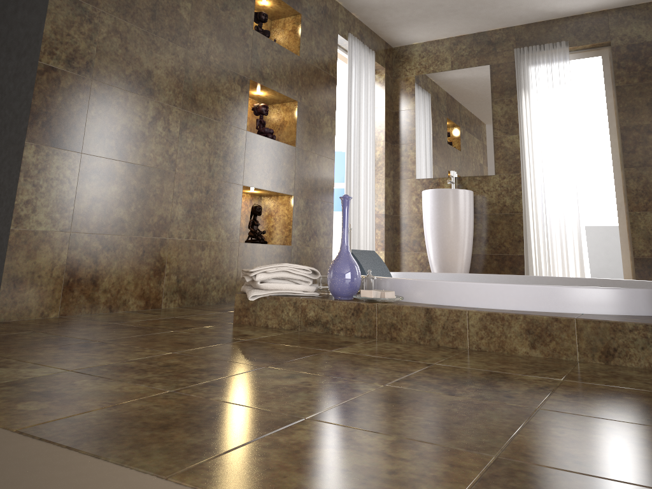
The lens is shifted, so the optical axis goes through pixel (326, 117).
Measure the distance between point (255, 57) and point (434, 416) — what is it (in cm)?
298

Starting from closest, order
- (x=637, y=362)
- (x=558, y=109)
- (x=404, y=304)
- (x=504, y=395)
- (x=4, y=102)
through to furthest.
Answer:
(x=504, y=395), (x=637, y=362), (x=404, y=304), (x=4, y=102), (x=558, y=109)

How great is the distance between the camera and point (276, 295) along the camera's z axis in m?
2.26

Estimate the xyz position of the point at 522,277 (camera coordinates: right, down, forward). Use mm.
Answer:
(1243, 1008, 3482)

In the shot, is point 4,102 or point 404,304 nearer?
point 404,304

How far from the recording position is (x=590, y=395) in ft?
4.01

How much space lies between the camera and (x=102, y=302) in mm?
2545

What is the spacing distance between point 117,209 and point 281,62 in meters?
1.75

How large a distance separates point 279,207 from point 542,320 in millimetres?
2525

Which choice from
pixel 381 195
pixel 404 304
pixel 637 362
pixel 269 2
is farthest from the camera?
pixel 381 195

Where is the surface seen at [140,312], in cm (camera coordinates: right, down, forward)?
(-89, 93, 264)

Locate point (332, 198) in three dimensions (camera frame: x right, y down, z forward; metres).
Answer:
(0.05, 0.65, 4.47)

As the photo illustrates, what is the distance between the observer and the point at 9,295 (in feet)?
7.17

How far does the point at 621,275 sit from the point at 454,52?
11.7ft

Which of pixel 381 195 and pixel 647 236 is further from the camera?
pixel 381 195

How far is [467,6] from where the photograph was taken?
16.2 feet

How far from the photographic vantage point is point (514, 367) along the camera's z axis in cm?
152

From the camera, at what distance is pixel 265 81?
12.6ft

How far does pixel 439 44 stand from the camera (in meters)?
5.66

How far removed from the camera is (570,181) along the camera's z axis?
15.5 ft

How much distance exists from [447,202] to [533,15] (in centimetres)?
191

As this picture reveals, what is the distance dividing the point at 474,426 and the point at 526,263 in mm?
4084
